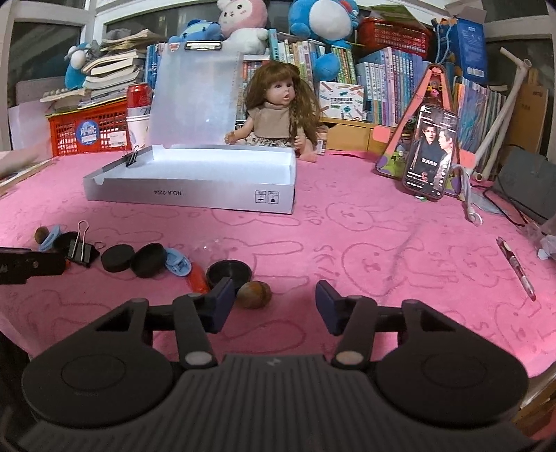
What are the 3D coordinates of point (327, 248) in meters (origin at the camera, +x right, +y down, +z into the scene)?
(0.050, 0.026, 0.245)

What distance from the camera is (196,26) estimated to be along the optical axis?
587 mm

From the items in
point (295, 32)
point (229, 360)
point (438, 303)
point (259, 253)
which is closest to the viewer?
point (229, 360)

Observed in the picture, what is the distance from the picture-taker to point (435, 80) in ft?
1.205

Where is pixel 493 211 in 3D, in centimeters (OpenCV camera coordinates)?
(42.8, -1.9, 37.3)

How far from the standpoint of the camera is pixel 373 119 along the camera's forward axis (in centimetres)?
62.2

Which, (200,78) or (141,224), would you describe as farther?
(200,78)

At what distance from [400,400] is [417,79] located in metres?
0.801

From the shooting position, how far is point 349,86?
0.590 metres

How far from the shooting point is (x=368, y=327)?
0.071 metres

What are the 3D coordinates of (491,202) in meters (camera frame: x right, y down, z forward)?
(0.469, -0.042, 0.416)

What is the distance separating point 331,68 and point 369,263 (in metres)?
0.550

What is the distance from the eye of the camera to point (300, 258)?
0.229 meters

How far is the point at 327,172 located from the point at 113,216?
37.4 centimetres

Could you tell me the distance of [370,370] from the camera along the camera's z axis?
54 millimetres

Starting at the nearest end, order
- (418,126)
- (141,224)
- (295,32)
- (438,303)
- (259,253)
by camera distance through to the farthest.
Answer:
(438,303), (259,253), (141,224), (418,126), (295,32)

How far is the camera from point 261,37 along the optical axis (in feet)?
1.955

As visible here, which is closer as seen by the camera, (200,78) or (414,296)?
(414,296)

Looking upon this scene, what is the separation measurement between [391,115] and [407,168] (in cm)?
31.6

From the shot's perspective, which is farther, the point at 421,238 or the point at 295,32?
the point at 295,32

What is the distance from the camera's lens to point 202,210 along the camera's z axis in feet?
0.980

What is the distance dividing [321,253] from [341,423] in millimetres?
205

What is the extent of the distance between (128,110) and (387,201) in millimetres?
621
